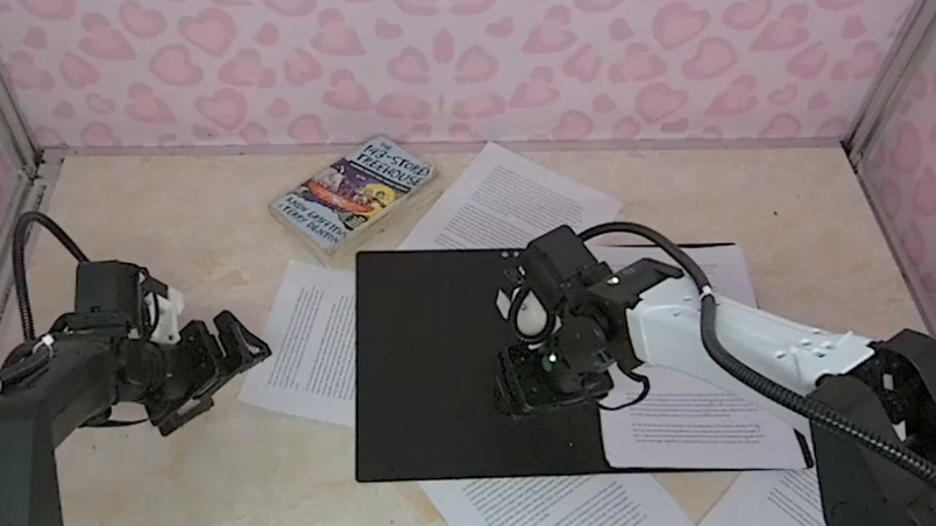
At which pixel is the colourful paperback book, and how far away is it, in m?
(359, 187), 1.155 m
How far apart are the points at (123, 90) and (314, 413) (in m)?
0.533
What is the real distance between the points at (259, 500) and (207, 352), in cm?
17.8
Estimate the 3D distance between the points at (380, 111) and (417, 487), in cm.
53.4
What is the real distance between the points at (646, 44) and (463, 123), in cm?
26.9
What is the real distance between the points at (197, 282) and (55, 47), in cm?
36.4
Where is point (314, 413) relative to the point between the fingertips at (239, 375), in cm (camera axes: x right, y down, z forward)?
8.2, 4.5, 1.5
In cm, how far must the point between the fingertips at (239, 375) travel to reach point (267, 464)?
10.1
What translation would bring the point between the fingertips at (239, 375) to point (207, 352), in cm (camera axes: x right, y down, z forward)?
-1.2, -4.1, -10.2
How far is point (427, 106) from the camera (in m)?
1.220
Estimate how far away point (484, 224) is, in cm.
115.1
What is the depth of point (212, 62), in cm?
115.5
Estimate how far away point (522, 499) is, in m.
0.908
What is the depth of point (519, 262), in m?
0.808
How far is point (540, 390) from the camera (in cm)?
84.4
